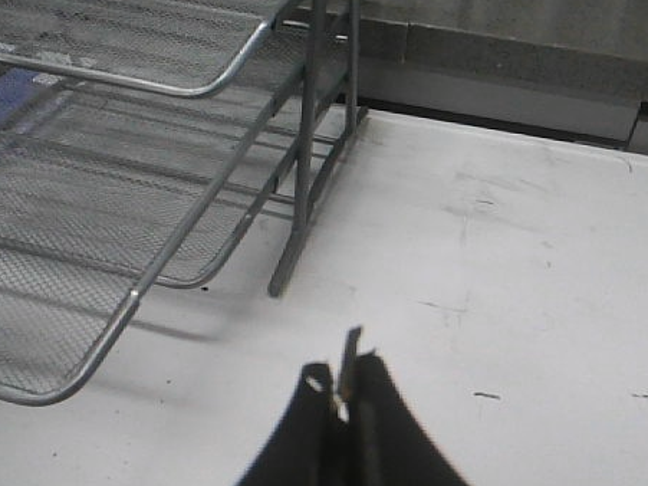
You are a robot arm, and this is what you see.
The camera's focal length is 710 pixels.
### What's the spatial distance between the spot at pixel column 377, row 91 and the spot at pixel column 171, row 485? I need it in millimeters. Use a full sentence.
As the crow flies, the spot at pixel column 377, row 91 to the spot at pixel column 171, row 485 is 455 millimetres.

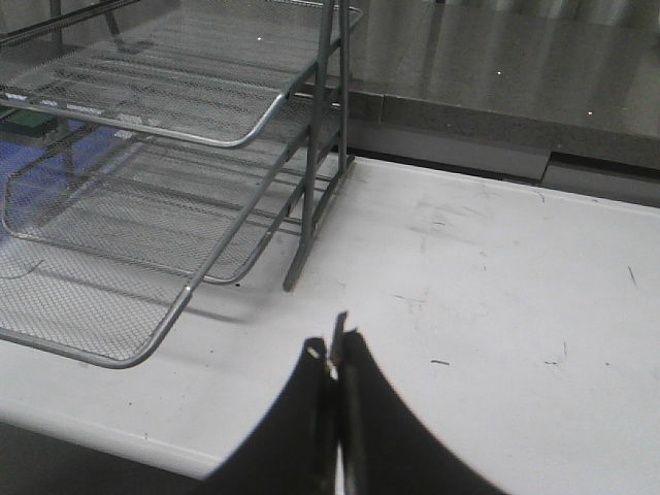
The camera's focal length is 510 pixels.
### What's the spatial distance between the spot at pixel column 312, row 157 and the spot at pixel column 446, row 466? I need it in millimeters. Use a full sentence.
As the crow flies, the spot at pixel column 312, row 157 to the spot at pixel column 446, row 466 is 433 millimetres.

